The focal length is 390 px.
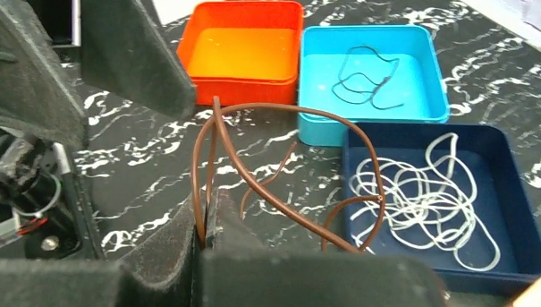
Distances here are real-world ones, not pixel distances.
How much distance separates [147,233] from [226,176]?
0.127 metres

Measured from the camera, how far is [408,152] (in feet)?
1.737

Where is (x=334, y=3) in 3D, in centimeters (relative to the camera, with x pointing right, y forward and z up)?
(11.7, 72.9, 27.8)

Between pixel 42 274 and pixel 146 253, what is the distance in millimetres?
51

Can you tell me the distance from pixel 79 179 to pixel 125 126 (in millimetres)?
106

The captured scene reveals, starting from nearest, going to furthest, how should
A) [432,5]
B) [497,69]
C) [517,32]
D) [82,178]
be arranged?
[82,178]
[497,69]
[517,32]
[432,5]

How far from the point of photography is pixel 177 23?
0.719 metres

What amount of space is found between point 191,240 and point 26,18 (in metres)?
0.089

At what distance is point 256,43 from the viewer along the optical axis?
2.202 ft

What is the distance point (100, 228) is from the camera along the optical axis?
1.585ft

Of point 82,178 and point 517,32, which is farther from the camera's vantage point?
point 517,32

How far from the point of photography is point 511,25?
0.671 m

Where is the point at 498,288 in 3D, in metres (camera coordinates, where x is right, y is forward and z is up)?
(0.226, 0.411, -0.135)

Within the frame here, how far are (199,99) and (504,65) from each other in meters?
0.465

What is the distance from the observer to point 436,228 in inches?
18.40

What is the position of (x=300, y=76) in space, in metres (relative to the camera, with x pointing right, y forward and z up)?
(0.040, 0.546, 0.107)

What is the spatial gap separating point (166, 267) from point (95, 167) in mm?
522

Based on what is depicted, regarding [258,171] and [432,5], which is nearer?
[258,171]

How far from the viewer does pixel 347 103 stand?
23.01 inches

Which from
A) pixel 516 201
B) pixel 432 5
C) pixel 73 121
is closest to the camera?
pixel 73 121

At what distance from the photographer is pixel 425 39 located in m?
0.592

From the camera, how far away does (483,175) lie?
50.7 centimetres

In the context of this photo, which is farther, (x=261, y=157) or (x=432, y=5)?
(x=432, y=5)
